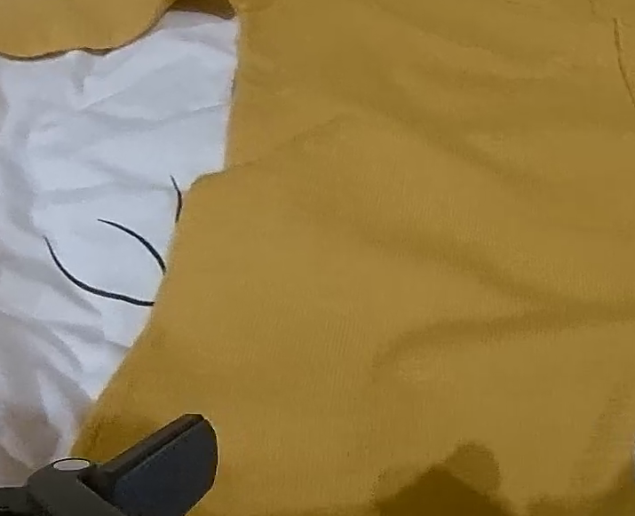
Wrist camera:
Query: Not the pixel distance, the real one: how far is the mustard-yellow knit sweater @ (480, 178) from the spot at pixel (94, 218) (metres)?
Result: 0.175 metres
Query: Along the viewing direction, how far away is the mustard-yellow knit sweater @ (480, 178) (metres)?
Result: 0.271 metres
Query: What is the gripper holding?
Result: Nothing that can be seen
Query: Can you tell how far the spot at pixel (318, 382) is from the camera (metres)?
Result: 0.226 metres
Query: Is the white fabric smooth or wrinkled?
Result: The white fabric is wrinkled.
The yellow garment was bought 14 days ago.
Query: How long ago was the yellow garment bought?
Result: 14 days ago
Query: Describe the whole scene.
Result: A mustard-yellow garment lies spread over a wrinkled white cloth with a few thin black curved lines on it. A dark gripper finger reaches in at the lower left, and shadows fall on the garment along the bottom.
